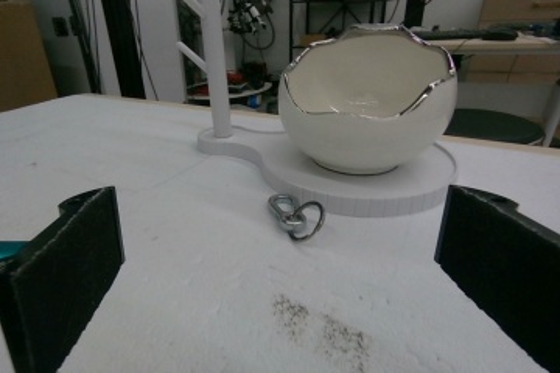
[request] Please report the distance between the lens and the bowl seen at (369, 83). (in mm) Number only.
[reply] 308
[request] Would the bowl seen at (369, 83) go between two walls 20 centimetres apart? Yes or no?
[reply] Yes
